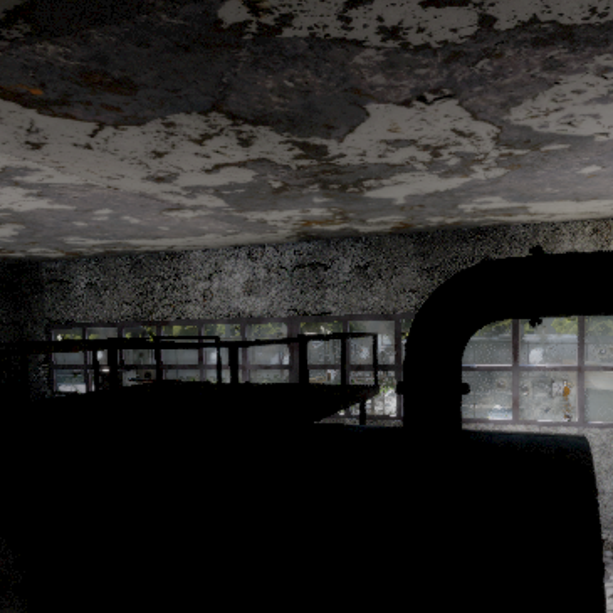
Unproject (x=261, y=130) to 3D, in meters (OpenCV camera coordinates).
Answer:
(-0.43, -1.82, 5.94)

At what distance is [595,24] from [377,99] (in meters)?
1.91

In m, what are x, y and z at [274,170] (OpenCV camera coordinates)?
(-0.37, -1.76, 7.40)

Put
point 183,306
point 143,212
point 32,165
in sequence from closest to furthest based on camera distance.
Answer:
1. point 32,165
2. point 143,212
3. point 183,306

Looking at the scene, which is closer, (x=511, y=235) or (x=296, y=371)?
(x=511, y=235)

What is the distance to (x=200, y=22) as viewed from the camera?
3.95 m

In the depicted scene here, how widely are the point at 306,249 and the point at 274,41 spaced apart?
9.14 m

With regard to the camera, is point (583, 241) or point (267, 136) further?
point (583, 241)

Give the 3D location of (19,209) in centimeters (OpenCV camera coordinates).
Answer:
(-471, -155, 972)

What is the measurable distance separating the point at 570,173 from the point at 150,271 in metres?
11.1

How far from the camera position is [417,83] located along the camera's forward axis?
15.7ft

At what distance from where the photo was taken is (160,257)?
49.4 ft

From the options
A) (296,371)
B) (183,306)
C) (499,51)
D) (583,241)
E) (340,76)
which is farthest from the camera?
(183,306)

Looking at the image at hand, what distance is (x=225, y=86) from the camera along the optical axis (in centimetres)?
492

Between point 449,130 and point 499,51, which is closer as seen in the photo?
point 499,51

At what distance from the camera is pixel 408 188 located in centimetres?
833

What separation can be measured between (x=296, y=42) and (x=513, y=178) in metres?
4.71

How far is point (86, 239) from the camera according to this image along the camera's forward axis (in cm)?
1282

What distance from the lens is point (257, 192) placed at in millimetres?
8552

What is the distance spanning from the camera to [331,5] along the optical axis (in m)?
3.70

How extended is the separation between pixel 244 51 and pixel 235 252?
9.87 metres

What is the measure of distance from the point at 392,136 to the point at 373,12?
2.39 m

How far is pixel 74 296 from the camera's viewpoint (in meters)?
16.3
